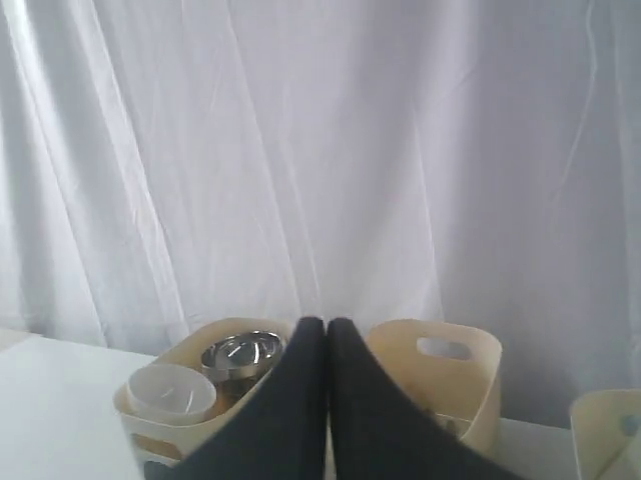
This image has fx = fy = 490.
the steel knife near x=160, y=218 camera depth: No steel knife in view
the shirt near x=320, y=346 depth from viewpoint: No shirt visible
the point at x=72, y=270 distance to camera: 111.3 cm
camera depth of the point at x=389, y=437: 6.9 cm
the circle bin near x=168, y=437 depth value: 56.8 cm
